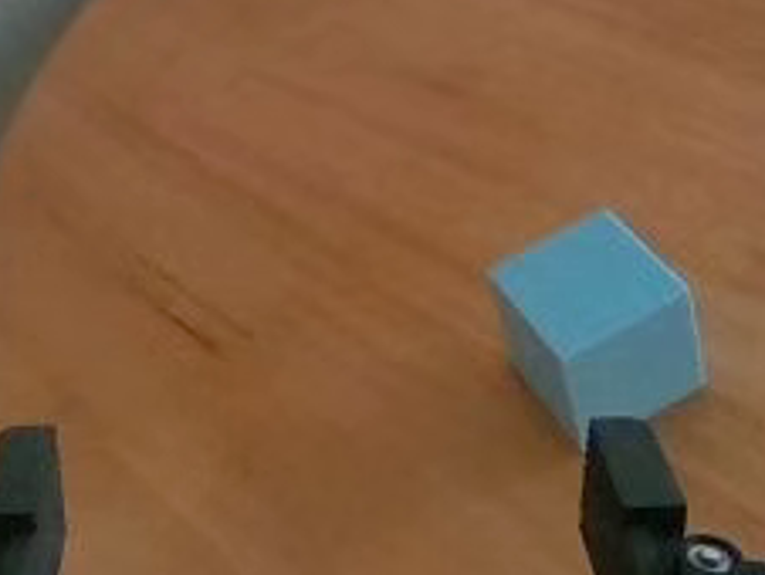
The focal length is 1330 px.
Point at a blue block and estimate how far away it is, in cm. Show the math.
Location: (594, 326)
Endpoints: (555, 232), (647, 416)
Apparent size = √((647 - 555)² + (416 - 232)²) = 206 px
Real size ≈ 4.2 cm
Depth = focal length × real size / apparent size = 1330 × 4.2 / 206 = 27.1 cm
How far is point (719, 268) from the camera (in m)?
0.299
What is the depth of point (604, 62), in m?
0.366
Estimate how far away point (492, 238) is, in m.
0.329
